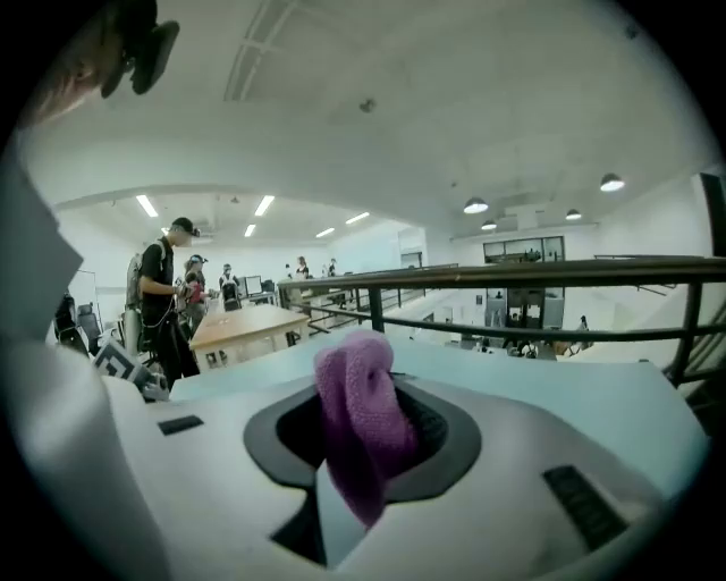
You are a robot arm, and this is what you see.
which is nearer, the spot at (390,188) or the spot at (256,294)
spot at (390,188)
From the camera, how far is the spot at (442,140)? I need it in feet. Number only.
7.8
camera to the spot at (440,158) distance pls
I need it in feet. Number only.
9.2
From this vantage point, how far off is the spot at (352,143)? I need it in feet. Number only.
7.8
